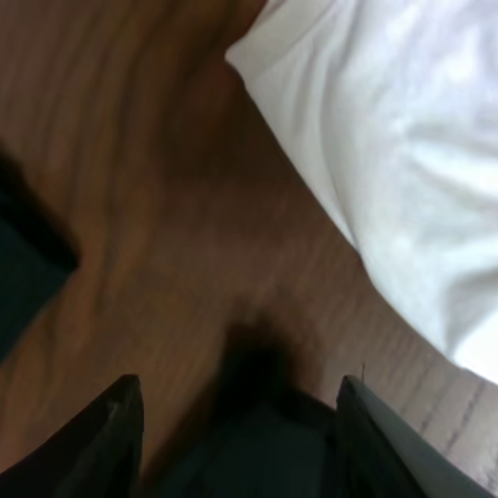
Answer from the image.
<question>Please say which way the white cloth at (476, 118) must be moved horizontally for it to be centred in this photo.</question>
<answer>left</answer>
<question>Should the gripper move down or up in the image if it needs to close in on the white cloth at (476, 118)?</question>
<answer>up</answer>
